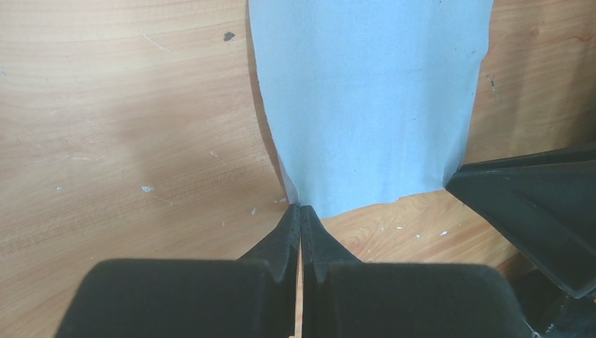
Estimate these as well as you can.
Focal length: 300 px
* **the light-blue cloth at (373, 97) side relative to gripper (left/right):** right
